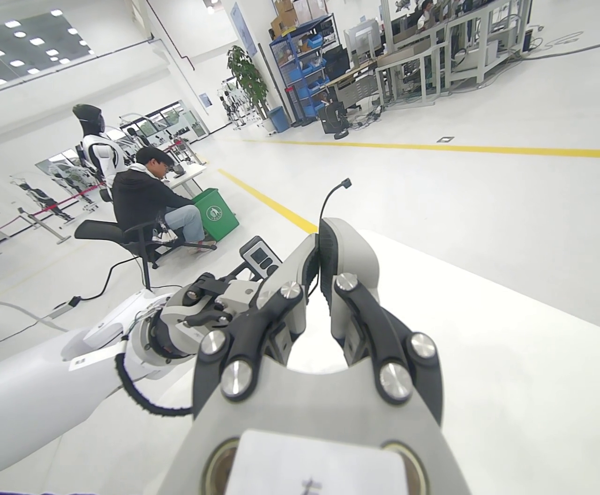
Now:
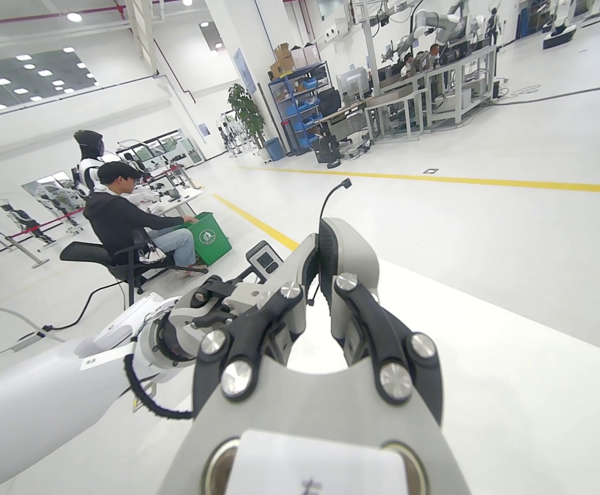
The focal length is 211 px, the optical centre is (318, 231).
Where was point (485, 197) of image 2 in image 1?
[503, 167]
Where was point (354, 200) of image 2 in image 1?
[362, 174]
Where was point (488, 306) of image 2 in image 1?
[493, 285]
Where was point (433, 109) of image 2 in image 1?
[452, 68]
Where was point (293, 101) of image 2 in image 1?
[297, 63]
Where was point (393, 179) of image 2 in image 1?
[404, 150]
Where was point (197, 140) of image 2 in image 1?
[199, 112]
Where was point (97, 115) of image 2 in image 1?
[96, 87]
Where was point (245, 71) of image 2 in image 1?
[244, 31]
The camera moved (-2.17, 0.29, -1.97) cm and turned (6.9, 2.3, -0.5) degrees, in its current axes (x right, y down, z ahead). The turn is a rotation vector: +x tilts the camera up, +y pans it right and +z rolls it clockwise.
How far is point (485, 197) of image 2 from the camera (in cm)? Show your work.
Same point in image 1: (503, 167)
Lens distortion: small
Without the rotation = (503, 167) rotated by (-6.9, -2.3, 0.5) degrees = (484, 197)
Disparity in x = 484 − 485 = -1 px, too small to triangulate
Estimated depth ≈ 163.6 cm
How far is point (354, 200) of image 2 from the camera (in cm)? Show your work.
Same point in image 1: (362, 174)
Lens distortion: small
Without the rotation = (362, 174) rotated by (-6.9, -2.3, 0.5) degrees = (353, 201)
Disparity in x = 353 − 354 = -1 px, too small to triangulate
Estimated depth ≈ 234.1 cm
